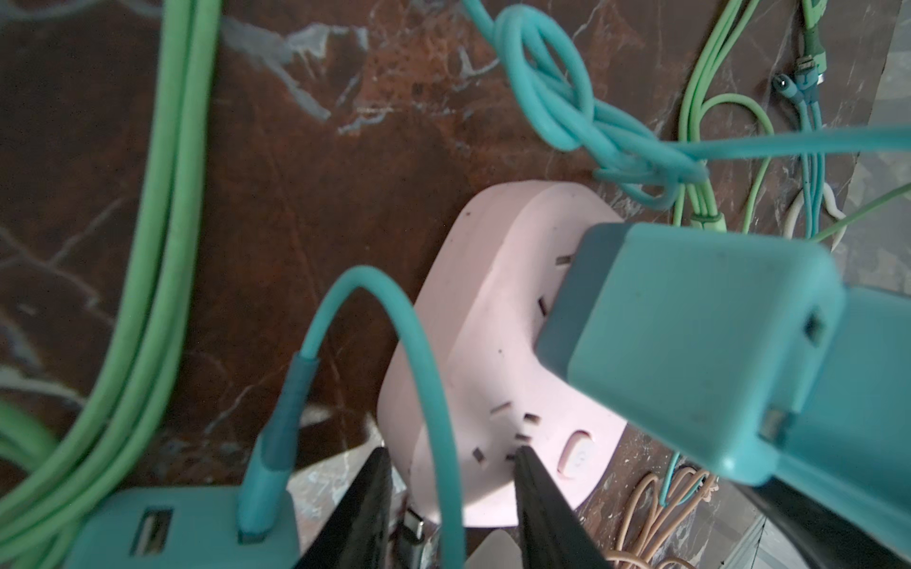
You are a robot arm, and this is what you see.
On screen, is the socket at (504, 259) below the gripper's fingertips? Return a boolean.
false
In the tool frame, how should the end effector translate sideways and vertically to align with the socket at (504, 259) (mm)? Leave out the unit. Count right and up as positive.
13, 57
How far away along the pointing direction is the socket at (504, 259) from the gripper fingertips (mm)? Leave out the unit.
11
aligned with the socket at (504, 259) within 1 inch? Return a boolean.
false
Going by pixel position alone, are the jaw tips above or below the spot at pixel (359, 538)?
above
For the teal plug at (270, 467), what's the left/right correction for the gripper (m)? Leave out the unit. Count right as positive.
-0.040
